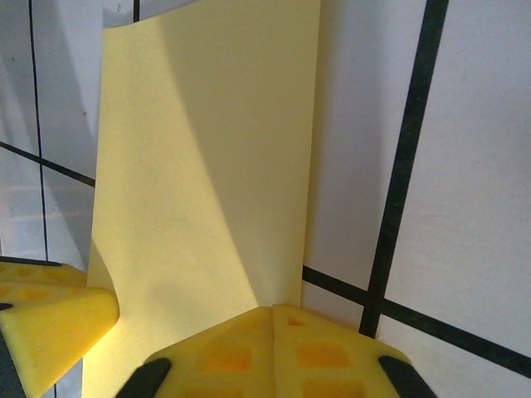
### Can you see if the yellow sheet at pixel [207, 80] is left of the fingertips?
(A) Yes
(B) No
A

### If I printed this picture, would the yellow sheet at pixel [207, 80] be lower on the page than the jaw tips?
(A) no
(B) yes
A

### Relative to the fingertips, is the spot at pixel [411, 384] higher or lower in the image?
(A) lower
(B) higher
A

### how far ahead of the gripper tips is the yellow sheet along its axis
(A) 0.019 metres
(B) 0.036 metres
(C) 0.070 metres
B

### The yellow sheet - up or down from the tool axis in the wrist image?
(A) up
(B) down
A

